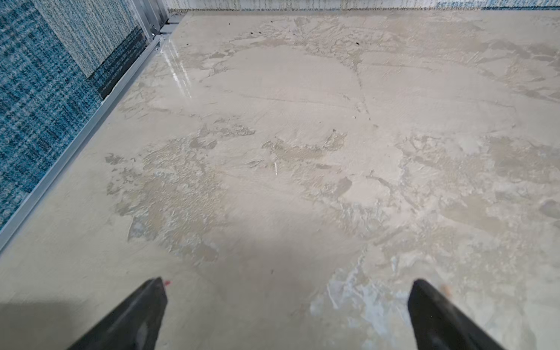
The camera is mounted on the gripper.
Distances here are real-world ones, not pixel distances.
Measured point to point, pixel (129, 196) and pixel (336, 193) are 165 millimetres apart.
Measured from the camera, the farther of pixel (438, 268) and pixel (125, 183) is pixel (125, 183).
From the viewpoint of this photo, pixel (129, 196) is 210 millimetres away.
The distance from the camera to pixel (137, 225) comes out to 196 millimetres.
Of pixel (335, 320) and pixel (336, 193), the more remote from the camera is pixel (336, 193).
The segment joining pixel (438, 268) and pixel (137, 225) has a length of 209 millimetres.
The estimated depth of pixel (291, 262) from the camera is 173 millimetres.
